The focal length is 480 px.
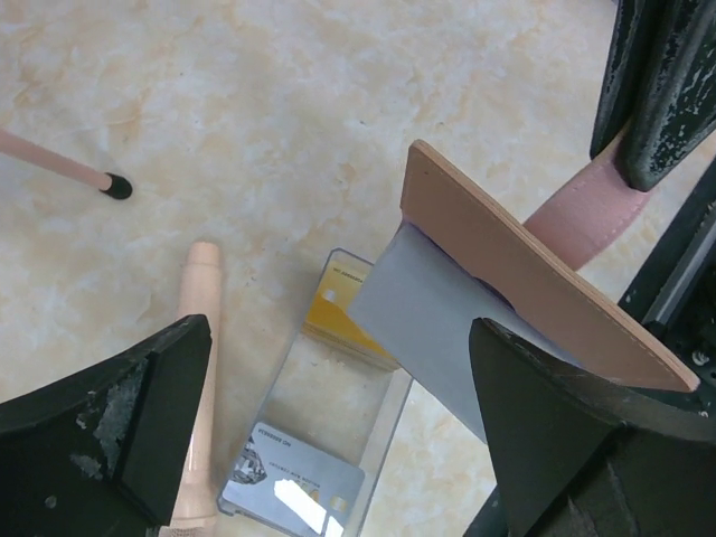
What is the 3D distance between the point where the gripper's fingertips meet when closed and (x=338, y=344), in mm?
236

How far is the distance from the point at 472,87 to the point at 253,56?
23.4 centimetres

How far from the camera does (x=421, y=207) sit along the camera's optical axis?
0.553ft

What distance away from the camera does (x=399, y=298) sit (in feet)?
0.656

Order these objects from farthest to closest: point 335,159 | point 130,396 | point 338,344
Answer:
point 335,159
point 338,344
point 130,396

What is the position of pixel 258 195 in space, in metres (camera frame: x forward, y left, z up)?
(0.435, 0.090, 0.066)

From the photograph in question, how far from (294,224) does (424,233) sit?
265 mm

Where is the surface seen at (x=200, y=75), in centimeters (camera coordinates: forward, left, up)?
(46.0, 15.3, 18.7)

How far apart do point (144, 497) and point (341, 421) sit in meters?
0.302

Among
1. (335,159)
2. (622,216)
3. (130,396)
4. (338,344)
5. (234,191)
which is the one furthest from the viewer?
(335,159)

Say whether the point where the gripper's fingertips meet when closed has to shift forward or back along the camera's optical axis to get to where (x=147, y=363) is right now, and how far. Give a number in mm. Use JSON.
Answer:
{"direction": "back", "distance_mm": 48}

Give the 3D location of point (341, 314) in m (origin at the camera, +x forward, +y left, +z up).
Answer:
(0.372, 0.013, -0.036)

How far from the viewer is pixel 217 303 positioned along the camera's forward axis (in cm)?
37.7

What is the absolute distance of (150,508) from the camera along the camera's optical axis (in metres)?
0.102

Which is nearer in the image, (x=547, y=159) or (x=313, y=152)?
(x=313, y=152)

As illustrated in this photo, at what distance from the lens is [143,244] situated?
1.309ft

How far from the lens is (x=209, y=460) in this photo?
1.109 feet

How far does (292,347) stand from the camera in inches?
15.74

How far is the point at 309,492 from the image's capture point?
0.330m

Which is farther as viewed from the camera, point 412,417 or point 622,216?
point 412,417

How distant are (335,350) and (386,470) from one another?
0.103 meters

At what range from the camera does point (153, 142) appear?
1.407ft

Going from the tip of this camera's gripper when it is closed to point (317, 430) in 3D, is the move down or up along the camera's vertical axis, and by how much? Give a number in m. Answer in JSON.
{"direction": "down", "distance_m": 0.110}

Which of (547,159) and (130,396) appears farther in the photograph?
(547,159)

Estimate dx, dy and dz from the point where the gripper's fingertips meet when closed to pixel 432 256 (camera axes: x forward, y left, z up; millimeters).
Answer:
(38, -35, 24)

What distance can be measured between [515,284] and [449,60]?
43.8 cm

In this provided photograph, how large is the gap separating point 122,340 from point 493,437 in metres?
0.332
